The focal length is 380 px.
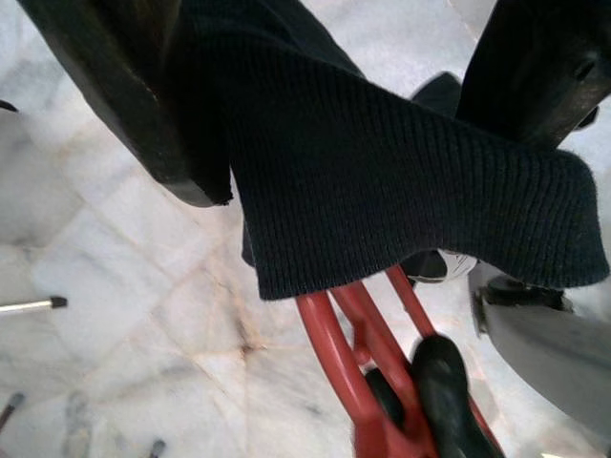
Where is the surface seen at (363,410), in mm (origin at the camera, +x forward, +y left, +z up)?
(81, -13, -37)

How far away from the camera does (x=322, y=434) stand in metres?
0.893

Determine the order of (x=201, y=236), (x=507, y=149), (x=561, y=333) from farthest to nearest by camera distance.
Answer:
(x=201, y=236) → (x=561, y=333) → (x=507, y=149)

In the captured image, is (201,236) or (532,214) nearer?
(532,214)

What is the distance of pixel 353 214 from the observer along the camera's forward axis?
0.074 m

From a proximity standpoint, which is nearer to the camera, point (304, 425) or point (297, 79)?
point (297, 79)

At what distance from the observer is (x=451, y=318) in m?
0.783

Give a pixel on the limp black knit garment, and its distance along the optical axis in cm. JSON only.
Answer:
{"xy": [382, 191], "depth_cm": 7.3}

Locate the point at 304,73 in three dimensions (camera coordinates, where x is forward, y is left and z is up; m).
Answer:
(0.070, 0.000, 0.030)

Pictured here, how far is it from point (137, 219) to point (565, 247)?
0.919 m

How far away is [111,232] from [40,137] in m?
0.277

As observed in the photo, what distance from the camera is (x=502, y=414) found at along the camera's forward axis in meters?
0.802

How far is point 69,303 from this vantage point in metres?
0.931

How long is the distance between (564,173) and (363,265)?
38 mm

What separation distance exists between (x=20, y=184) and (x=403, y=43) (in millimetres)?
929

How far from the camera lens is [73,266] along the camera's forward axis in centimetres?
91.6

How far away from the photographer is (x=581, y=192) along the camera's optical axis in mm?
66

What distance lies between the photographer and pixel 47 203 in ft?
2.966
